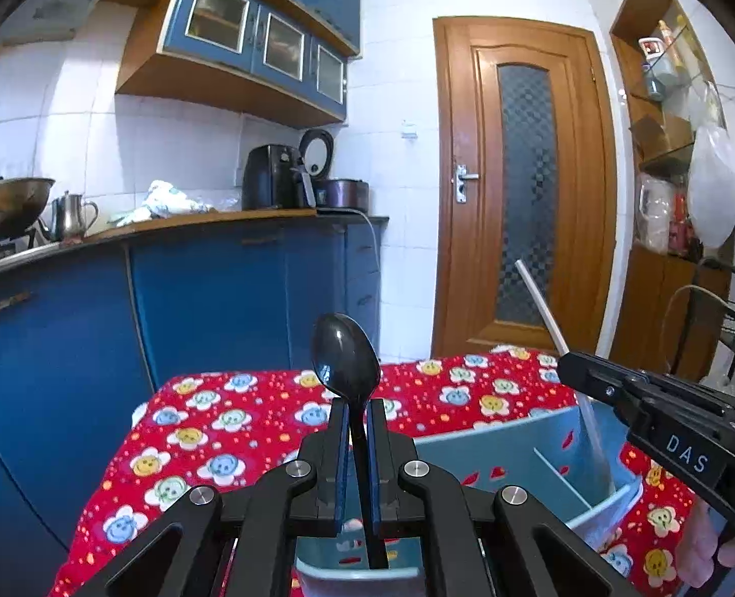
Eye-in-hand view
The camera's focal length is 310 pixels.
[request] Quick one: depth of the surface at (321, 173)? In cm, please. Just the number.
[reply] 149
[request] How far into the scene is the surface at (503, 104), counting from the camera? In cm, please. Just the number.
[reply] 115
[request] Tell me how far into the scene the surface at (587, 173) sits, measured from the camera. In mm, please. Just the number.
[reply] 1081
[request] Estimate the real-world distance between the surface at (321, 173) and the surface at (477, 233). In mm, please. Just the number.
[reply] 815
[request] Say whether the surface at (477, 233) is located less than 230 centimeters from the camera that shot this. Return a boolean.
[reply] true
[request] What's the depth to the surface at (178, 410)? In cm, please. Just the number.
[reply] 28
